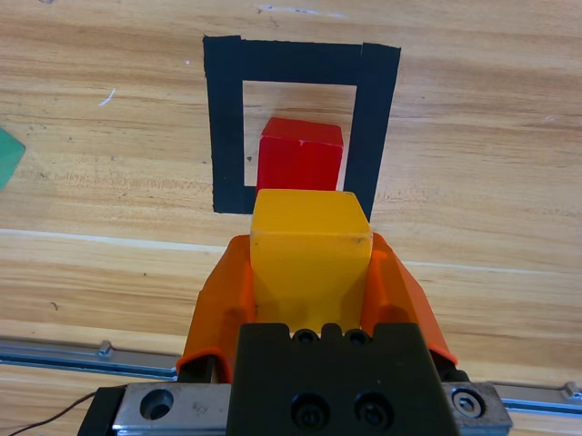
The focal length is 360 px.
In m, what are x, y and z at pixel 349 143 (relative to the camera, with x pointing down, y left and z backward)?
(-0.047, -0.034, -0.207)

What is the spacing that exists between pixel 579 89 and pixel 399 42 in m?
0.098

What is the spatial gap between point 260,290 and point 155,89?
14.0 cm

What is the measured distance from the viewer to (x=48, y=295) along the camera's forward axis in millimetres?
284

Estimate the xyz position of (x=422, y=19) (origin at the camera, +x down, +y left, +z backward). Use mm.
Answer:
(-102, -65, -174)

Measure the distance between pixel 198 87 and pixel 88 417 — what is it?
171 millimetres

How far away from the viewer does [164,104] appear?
20.4cm

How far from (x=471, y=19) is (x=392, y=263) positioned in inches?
5.38

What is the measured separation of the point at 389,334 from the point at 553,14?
186mm

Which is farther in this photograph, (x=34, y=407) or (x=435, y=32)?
(x=34, y=407)

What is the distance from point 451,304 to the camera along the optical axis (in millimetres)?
259

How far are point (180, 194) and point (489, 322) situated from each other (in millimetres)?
241

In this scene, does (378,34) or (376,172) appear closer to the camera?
(378,34)

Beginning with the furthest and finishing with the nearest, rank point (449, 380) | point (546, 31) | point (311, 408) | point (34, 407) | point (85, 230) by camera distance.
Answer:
1. point (34, 407)
2. point (85, 230)
3. point (546, 31)
4. point (449, 380)
5. point (311, 408)

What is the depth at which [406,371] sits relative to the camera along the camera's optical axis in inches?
2.81

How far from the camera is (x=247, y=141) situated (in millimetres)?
211

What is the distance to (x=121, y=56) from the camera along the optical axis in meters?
0.193

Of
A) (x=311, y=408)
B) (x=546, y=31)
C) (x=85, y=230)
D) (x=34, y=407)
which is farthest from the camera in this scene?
(x=34, y=407)

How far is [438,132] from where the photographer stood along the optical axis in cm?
20.0

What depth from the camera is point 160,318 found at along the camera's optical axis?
0.287m

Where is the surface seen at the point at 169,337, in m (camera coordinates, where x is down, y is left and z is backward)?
(0.093, 0.101, -0.296)

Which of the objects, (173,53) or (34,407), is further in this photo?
(34,407)

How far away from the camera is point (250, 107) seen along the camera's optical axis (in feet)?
0.660
